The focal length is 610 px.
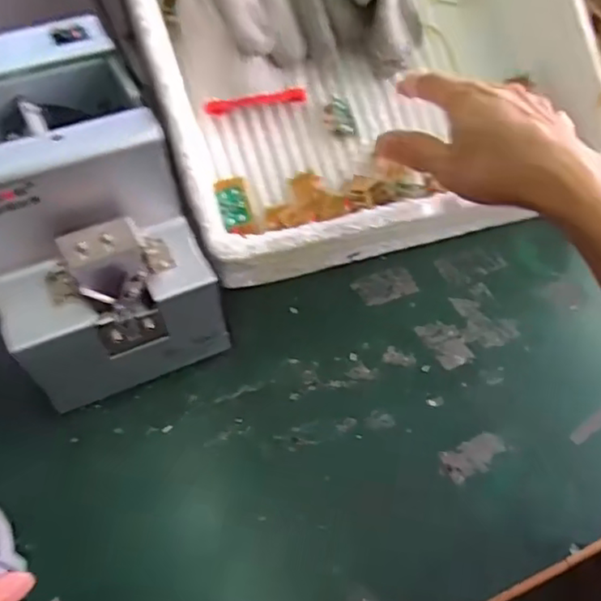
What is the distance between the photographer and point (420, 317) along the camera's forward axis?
46.4 centimetres

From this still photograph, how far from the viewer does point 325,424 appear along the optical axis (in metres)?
0.410

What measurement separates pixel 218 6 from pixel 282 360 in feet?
0.836

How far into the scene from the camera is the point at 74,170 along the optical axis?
1.218ft

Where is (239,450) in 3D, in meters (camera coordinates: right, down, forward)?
(-0.040, 0.101, 0.403)

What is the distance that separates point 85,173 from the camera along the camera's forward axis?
1.234 ft

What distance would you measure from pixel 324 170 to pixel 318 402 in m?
0.193

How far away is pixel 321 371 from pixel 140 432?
0.129 m

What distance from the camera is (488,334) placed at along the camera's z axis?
1.481 feet

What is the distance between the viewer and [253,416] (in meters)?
0.418

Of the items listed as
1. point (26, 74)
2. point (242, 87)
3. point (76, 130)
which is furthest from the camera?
point (242, 87)

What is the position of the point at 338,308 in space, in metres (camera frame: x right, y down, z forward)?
(0.030, 0.008, 0.473)

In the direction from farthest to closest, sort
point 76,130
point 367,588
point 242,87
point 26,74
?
point 242,87
point 26,74
point 76,130
point 367,588

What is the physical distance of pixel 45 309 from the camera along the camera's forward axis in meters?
0.382

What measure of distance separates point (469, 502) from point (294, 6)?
390mm

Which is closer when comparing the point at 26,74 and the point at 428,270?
the point at 26,74

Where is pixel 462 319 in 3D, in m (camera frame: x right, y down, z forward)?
(0.125, 0.016, 0.461)

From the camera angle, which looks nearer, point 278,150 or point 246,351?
point 246,351

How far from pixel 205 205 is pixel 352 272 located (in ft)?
0.413

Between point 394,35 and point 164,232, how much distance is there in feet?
0.774

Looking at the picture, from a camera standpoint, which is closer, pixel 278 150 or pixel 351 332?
pixel 351 332

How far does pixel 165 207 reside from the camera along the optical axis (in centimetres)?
41.1

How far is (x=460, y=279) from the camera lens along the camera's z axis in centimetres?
49.2
